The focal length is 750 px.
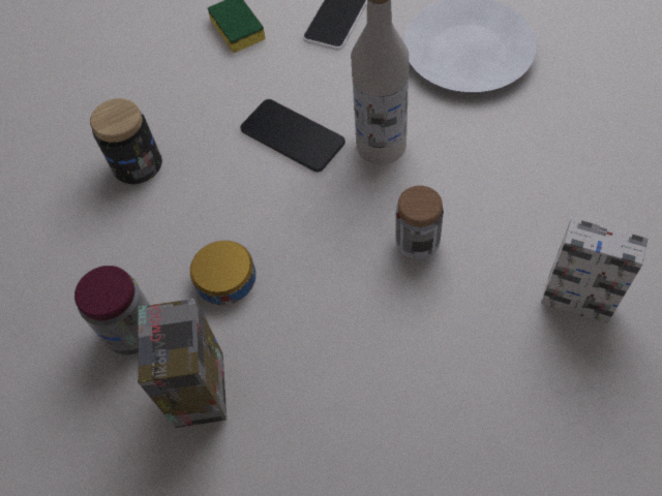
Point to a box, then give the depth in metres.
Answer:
[181, 363], 0.803 metres

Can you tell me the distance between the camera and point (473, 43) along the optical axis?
122.1cm

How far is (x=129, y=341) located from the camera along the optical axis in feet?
3.12

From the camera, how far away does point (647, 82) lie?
116.3cm

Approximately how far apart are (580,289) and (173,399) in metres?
0.50

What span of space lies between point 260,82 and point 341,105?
0.14m

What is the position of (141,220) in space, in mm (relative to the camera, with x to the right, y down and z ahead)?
(-273, -40, 1094)

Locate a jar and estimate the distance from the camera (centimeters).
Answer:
(125, 141), 104.3 centimeters

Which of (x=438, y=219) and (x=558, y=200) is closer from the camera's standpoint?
(x=438, y=219)

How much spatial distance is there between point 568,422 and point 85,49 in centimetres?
96.2

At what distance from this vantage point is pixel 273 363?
0.97 meters

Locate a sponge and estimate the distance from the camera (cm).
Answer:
(236, 24), 124.3 cm

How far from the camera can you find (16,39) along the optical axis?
4.259 feet

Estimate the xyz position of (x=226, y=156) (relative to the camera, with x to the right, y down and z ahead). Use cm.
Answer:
(-15.8, -13.8, 114.2)

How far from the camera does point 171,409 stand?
0.88m

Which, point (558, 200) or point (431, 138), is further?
point (431, 138)

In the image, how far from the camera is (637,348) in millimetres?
944

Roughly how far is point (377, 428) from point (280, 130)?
481 millimetres

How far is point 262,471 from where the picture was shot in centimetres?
90.0

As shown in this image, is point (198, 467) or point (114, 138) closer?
point (198, 467)
